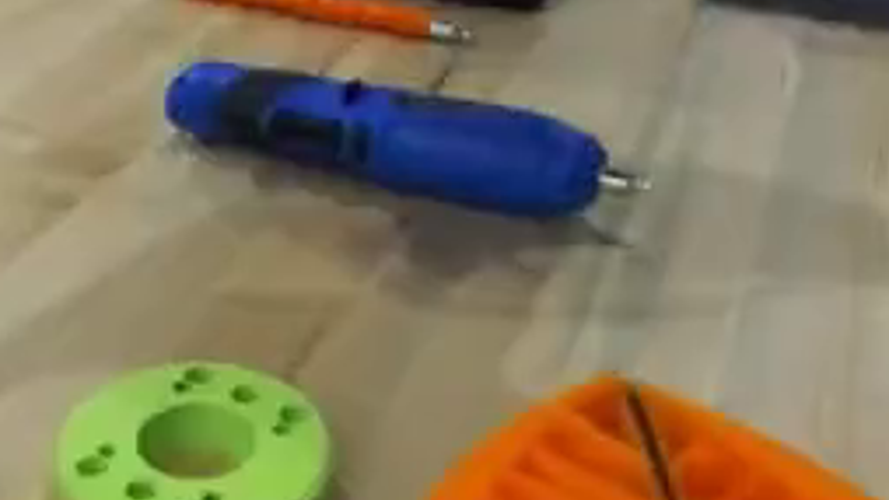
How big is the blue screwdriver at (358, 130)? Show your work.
True span ≈ 22.6 cm
Edges: (170, 93), (640, 187)
Apparent span = √((640 - 170)² + (187 - 93)²) = 479 px
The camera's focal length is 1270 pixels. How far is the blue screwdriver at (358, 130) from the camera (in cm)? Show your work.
Distance = focal length · true span / apparent span = 1270 · 22.6 / 479 = 59.9 cm
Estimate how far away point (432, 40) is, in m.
0.735
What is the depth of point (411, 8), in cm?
78.1
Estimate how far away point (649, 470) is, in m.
0.143
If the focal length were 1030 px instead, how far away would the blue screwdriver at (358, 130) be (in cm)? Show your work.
Distance = focal length · true span / apparent span = 1030 · 22.6 / 479 = 48.6 cm
